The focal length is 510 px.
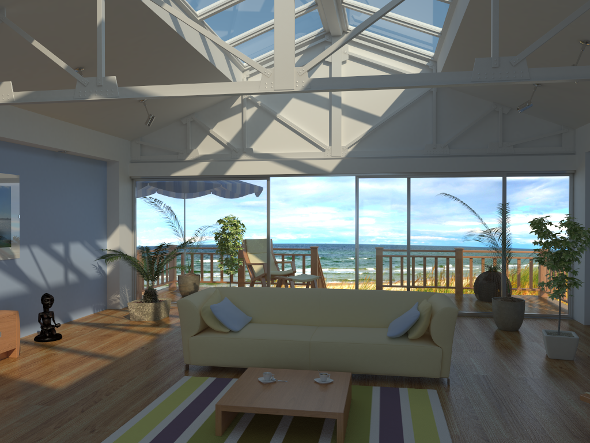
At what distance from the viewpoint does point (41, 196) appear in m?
6.17

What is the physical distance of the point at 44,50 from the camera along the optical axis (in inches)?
149

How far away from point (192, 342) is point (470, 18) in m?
3.90

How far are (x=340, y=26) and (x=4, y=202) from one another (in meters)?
4.79

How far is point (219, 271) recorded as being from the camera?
25.5 feet

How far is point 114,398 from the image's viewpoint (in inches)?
153

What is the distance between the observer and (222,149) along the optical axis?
7732mm

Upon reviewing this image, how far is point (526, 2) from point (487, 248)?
3.74 metres

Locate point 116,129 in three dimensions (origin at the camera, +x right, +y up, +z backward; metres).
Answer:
(-2.52, 1.30, -7.22)

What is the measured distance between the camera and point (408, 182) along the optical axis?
7240 millimetres

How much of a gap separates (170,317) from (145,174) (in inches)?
89.8

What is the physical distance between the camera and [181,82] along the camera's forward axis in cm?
646

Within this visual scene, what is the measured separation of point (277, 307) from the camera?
16.5 ft

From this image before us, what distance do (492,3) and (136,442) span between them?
3521 mm

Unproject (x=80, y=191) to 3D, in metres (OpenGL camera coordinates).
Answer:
(-2.92, 0.41, -6.98)

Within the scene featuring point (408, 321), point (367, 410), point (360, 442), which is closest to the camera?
point (360, 442)

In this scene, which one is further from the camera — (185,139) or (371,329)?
(185,139)

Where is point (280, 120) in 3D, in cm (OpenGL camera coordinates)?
(-22, 149, -758)

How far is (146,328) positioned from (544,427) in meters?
4.56

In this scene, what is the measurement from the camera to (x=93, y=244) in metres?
7.27

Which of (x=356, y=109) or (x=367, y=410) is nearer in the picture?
(x=367, y=410)

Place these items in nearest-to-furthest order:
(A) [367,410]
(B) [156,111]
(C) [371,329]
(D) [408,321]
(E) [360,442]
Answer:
(E) [360,442] → (A) [367,410] → (D) [408,321] → (C) [371,329] → (B) [156,111]

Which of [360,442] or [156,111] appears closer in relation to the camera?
[360,442]
